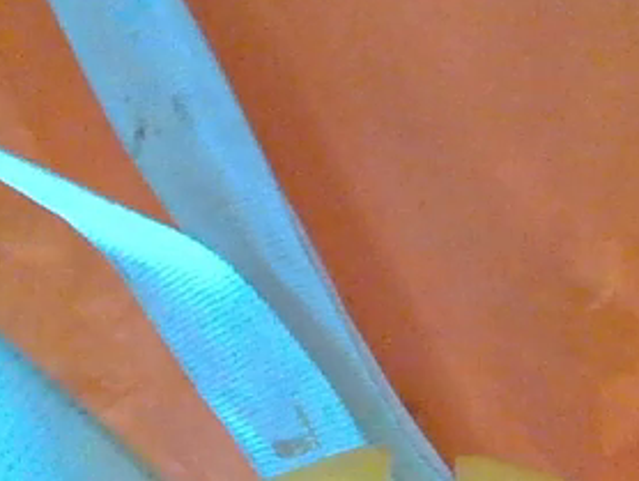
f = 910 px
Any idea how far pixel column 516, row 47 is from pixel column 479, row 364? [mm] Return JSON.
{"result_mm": 47}

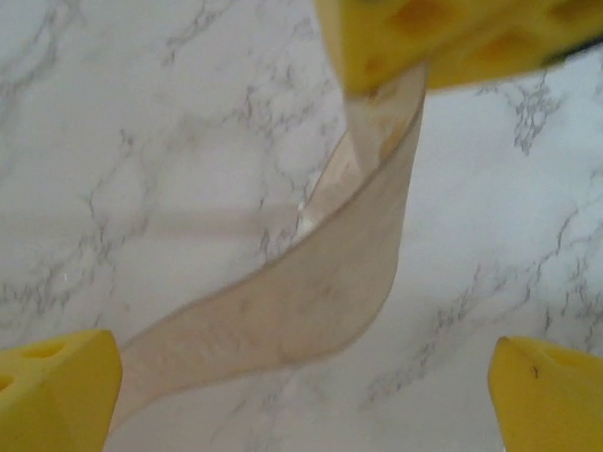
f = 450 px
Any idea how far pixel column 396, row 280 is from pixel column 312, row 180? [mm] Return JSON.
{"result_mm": 81}

